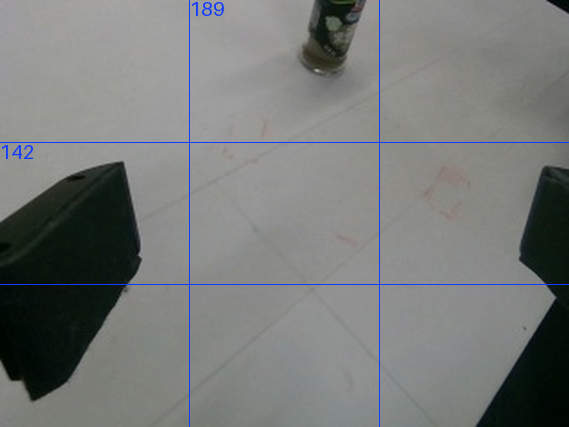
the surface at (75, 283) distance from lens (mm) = 69
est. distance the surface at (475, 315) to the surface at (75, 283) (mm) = 225
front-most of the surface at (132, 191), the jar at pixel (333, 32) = surface at (132, 191)
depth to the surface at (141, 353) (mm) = 186
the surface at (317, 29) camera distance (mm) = 297
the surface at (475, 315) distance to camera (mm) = 227
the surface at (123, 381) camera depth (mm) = 179
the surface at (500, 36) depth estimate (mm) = 425
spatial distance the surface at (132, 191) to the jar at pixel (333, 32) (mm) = 188
